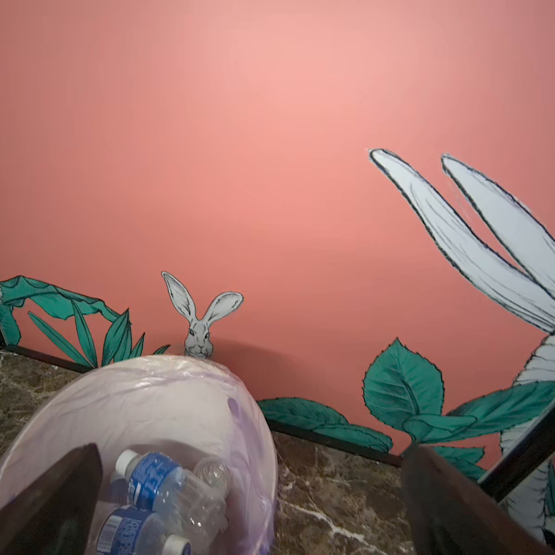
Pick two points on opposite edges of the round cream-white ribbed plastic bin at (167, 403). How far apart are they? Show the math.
Physical size ~ 25.8 cm
Edge pixels: (24, 427), (277, 467)
Size in pixels = sqrt((277 - 24)**2 + (467 - 427)**2) = 256 px
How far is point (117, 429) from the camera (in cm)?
44.3
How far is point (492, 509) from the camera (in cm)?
6.5
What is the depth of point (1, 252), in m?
0.67
